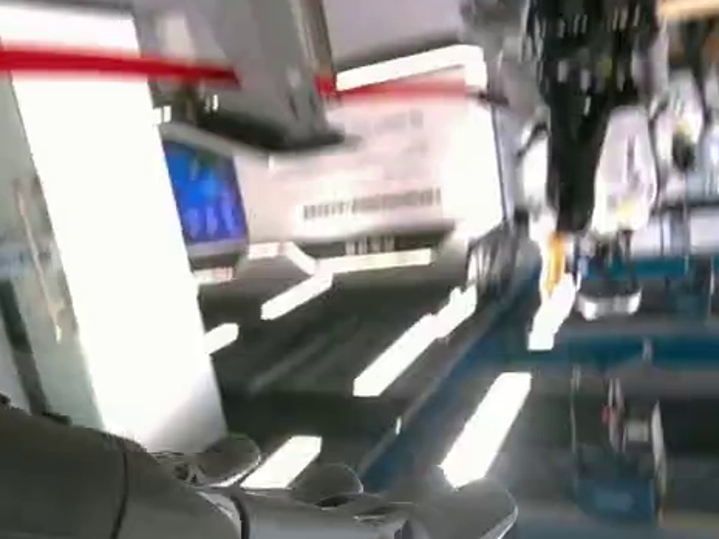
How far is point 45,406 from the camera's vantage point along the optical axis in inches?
142.62

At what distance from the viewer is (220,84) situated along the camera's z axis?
5.123ft

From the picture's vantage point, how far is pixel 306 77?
64.09 inches

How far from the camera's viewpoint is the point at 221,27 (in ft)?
5.057

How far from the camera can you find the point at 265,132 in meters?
1.510

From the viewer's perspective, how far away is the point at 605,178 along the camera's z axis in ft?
6.867
